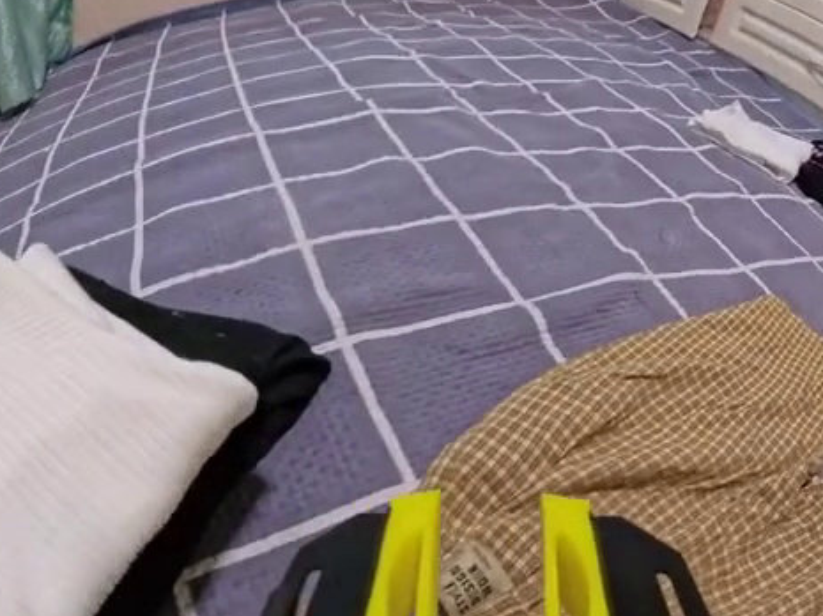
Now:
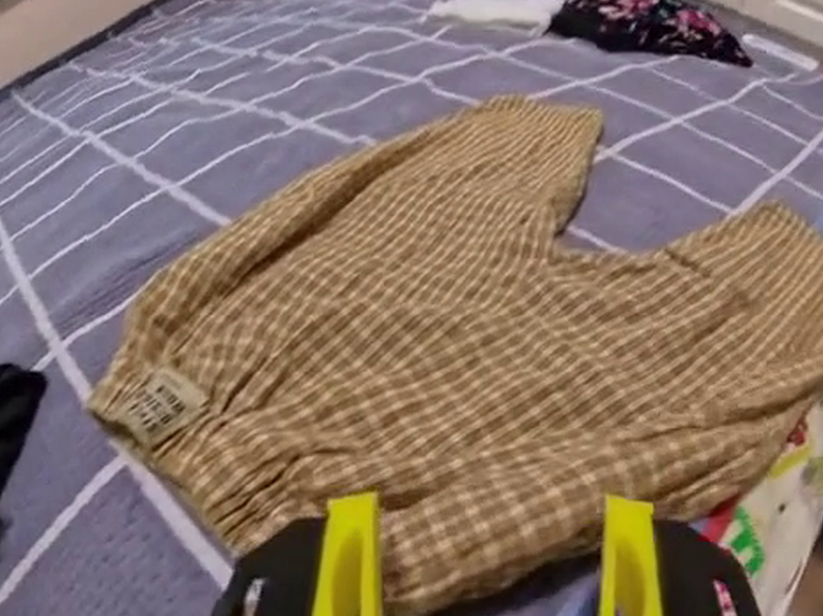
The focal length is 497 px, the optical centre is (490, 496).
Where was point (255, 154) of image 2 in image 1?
[539, 223]
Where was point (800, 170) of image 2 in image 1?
out of view
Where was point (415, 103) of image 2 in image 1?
[680, 231]
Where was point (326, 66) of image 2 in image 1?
[602, 140]
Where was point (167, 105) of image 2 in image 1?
[450, 111]
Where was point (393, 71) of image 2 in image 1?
[661, 178]
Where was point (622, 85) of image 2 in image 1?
out of view
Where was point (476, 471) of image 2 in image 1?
out of view
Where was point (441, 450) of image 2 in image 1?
hidden
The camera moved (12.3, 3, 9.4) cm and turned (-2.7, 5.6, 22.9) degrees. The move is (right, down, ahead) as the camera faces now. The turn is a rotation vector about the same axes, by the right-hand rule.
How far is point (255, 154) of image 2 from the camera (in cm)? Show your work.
Match in image 1: (539, 223)
Lens distortion: too large to triangulate
Estimated depth ≈ 42.2 cm
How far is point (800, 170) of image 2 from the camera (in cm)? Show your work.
Match in image 1: out of view, so can't triangulate
Estimated depth ≈ 49.1 cm
